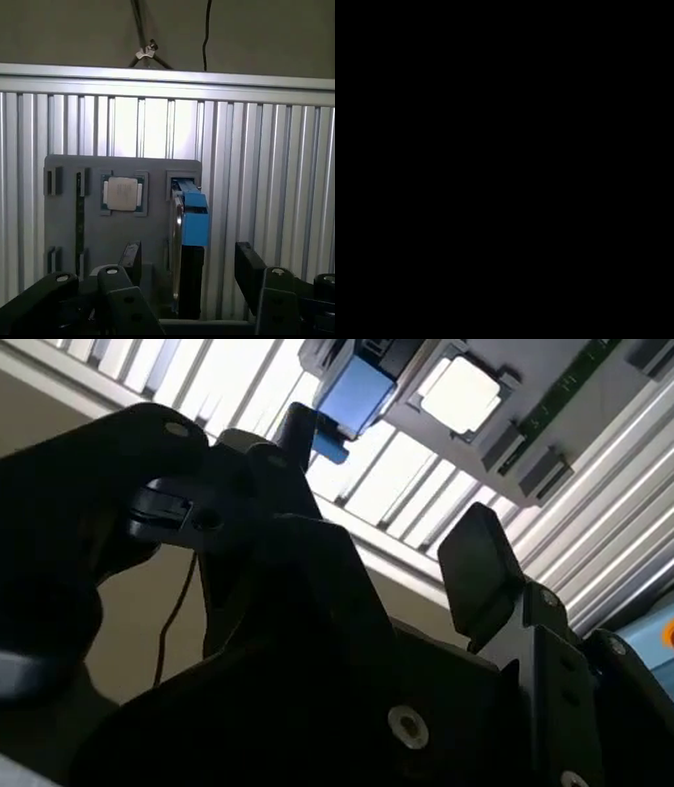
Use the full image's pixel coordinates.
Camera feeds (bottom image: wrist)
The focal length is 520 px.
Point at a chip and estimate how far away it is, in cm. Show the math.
Pixel: (461, 393)
Edges: (429, 373), (487, 415)
Span in the image = √((487 - 429)² + (415 - 373)²) = 72 px
True span ≈ 4.9 cm
Distance from the camera = focal length × true span / span in the image = 520 × 4.9 / 72 = 35.4 cm
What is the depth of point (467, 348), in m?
0.336
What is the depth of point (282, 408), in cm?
36.6
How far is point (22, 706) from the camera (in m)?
0.058
